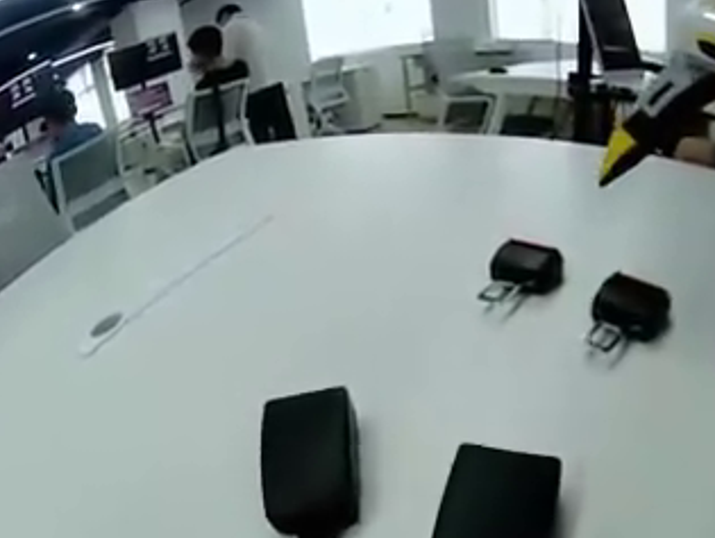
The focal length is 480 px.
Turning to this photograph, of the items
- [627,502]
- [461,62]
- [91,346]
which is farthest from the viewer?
[461,62]

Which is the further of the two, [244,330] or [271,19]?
[271,19]

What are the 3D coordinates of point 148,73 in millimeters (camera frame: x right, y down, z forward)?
(-1601, -1586, 3262)

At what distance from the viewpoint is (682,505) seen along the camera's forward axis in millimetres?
176

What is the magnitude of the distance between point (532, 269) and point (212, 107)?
8.908ft

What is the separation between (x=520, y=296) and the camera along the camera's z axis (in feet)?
1.174

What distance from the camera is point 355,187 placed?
663mm

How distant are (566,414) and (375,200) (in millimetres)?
402

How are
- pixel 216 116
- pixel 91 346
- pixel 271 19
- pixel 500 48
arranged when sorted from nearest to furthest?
1. pixel 91 346
2. pixel 216 116
3. pixel 500 48
4. pixel 271 19

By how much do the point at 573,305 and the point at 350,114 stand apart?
15.479 ft

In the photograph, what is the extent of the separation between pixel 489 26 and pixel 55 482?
4.622m

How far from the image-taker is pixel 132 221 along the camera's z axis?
802 mm

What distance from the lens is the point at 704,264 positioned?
0.363m

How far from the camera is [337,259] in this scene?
0.465m

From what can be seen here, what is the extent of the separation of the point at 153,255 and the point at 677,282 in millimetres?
598

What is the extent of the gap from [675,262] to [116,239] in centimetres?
76.9

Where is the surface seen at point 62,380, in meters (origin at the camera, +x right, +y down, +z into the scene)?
(-0.286, 0.083, 0.392)

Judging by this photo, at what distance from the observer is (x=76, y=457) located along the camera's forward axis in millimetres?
295

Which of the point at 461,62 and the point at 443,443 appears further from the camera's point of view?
the point at 461,62

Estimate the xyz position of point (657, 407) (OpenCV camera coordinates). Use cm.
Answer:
(17.6, 7.3, 23.5)

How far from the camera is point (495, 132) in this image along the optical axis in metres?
2.338

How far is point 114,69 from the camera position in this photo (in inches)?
120.83

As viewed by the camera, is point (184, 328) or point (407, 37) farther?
point (407, 37)
